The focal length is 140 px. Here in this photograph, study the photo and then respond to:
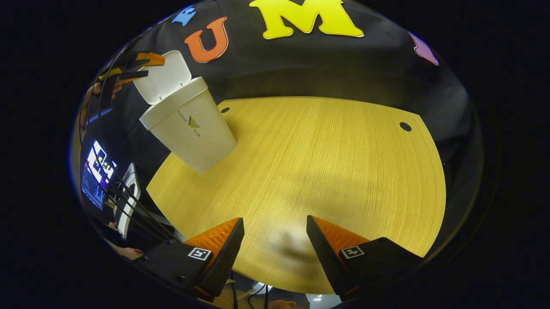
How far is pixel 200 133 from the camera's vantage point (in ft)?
1.100

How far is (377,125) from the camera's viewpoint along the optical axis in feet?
1.214

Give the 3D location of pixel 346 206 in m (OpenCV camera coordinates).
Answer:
(0.153, 0.118, 0.255)

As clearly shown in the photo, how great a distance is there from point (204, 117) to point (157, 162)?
1.016 m

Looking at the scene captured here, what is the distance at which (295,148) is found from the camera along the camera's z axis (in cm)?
39.4

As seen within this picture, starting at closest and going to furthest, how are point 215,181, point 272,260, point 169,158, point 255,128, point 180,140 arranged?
1. point 272,260
2. point 180,140
3. point 215,181
4. point 255,128
5. point 169,158

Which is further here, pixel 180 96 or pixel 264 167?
pixel 264 167

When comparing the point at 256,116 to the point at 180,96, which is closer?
the point at 180,96

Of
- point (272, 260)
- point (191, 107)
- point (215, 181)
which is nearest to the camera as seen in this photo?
point (272, 260)

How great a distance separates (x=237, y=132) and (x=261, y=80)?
307 mm

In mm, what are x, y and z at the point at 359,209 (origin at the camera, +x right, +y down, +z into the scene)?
(184, 127, 240)

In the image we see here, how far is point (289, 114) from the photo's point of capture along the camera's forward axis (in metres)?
0.510

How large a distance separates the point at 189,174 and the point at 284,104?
51.7 centimetres

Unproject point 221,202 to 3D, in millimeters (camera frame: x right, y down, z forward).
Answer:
(-147, 136, 336)

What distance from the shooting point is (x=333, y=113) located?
0.458 meters

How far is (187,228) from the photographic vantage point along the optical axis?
0.298 meters

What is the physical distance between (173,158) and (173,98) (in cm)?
44.9

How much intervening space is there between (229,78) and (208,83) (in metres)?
0.191

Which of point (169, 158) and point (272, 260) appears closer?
point (272, 260)

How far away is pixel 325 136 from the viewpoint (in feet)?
1.301

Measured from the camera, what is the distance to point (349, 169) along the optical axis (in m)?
0.308

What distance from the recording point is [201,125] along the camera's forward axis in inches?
12.67

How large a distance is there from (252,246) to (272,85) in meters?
0.681
